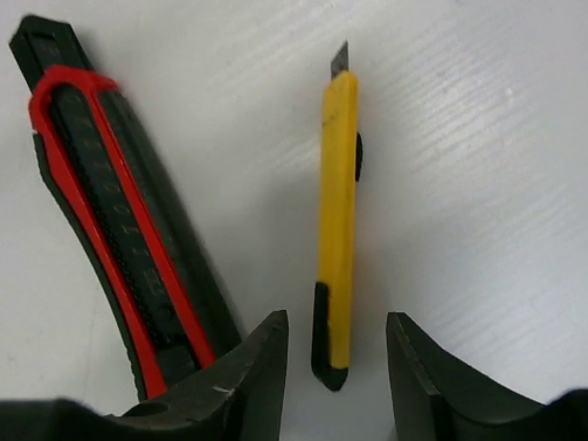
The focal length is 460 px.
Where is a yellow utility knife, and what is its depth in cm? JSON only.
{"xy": [340, 139], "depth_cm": 13.4}
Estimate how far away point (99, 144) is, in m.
0.138
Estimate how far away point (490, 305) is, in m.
0.156
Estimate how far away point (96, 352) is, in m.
0.167
